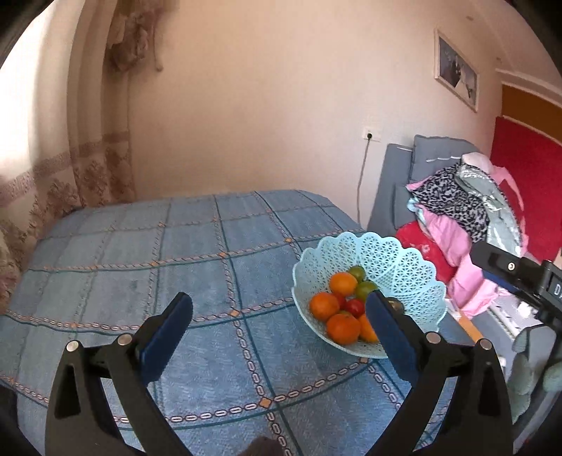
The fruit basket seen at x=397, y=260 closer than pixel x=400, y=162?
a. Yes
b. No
a

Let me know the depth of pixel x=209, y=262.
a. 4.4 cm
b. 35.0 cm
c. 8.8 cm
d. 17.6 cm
b

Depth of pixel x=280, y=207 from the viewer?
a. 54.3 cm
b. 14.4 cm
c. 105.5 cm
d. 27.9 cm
a

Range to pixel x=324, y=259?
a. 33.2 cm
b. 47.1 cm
a

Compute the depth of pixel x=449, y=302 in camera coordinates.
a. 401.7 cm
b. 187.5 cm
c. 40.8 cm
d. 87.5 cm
d

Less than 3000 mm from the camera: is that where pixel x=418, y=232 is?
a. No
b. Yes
b

